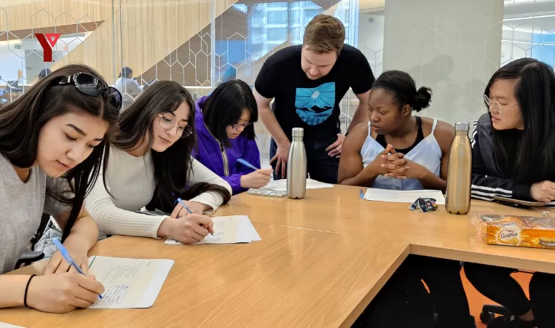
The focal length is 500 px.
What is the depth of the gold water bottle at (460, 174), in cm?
169.8
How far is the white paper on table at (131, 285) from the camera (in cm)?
104.1
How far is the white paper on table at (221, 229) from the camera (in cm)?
144.3
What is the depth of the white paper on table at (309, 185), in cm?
227.0
